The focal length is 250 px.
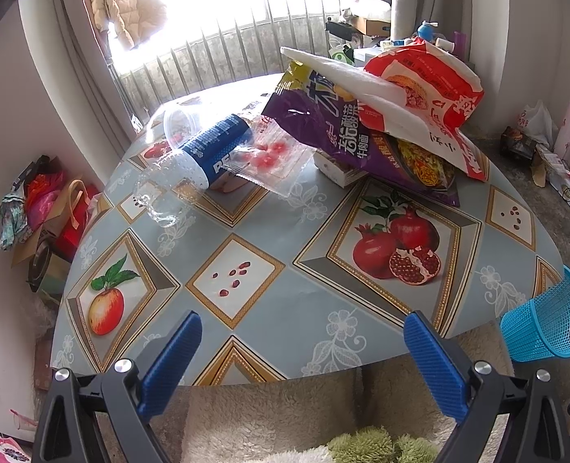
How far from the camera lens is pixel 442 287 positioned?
157mm

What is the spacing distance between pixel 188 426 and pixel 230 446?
3.9cm

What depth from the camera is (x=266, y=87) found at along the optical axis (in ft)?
1.561

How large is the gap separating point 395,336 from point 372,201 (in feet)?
0.410

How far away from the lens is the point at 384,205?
0.714ft

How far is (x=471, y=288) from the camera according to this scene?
150 millimetres

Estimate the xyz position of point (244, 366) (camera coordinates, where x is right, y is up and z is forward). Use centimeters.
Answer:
(-2.9, -9.2, 15.4)

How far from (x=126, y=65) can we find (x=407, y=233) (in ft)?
8.478

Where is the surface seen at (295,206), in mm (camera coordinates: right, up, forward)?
(10, 24, 238)

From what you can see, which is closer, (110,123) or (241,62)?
(110,123)

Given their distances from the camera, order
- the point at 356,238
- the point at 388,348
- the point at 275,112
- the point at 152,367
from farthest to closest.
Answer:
the point at 356,238, the point at 275,112, the point at 388,348, the point at 152,367

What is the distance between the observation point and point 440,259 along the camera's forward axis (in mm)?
172

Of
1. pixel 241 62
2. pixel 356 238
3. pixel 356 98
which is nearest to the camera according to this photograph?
pixel 356 238

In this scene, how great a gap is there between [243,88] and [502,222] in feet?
1.819

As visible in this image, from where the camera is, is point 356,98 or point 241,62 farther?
point 241,62

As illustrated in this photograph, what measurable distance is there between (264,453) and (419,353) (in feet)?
0.442

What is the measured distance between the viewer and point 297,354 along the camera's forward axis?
15.3cm

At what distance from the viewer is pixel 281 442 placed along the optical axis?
0.132 m

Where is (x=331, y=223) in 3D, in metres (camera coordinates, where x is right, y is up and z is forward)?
(0.040, 0.007, 0.216)

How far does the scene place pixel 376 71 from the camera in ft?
0.828

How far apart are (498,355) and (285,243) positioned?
0.239m

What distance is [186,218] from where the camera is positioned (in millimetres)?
259

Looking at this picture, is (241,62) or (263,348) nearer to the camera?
(263,348)
